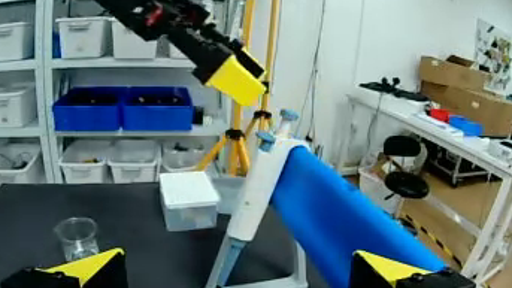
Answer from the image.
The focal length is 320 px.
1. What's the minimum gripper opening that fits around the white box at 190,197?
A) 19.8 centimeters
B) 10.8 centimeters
B) 10.8 centimeters
